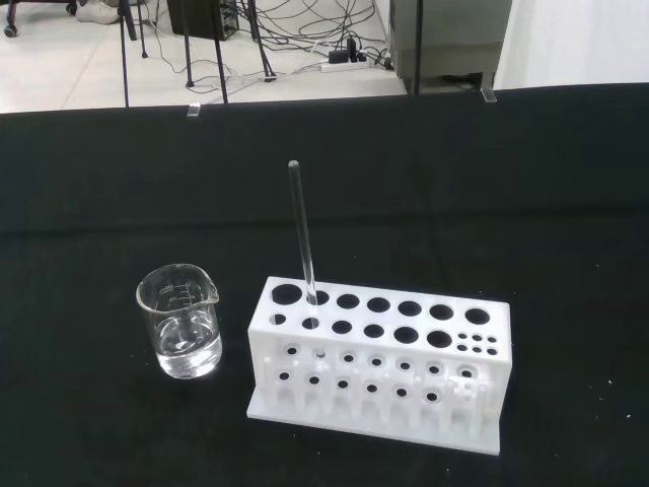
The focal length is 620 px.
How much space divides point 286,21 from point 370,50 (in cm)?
58.1

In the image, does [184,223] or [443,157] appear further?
[443,157]

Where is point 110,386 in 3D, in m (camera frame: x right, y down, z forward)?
(-0.215, 0.140, 0.616)

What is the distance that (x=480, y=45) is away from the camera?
233.3 cm

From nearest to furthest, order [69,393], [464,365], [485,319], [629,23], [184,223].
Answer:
1. [464,365]
2. [485,319]
3. [69,393]
4. [184,223]
5. [629,23]

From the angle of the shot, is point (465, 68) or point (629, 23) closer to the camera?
point (629, 23)

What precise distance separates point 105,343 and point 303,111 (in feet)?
1.75

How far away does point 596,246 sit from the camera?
755 mm

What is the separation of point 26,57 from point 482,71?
217.6 centimetres

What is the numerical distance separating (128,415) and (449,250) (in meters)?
0.41

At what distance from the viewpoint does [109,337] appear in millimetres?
665

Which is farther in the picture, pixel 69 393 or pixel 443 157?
pixel 443 157

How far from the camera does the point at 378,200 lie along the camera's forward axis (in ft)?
2.75

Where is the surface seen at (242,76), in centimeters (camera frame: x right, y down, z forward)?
(-38.9, -77.4, 286.0)

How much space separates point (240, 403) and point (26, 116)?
71.5 cm

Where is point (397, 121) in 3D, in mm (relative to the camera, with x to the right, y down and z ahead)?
(112, -199, 998)

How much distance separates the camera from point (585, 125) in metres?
0.97

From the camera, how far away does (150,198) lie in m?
0.86

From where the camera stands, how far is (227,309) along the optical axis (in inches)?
27.18

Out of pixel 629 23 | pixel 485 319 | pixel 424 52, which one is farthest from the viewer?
pixel 424 52

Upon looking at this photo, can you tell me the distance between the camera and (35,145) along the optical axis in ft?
3.18

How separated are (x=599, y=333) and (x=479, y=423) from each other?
0.631 feet

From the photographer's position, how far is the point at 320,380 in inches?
22.10
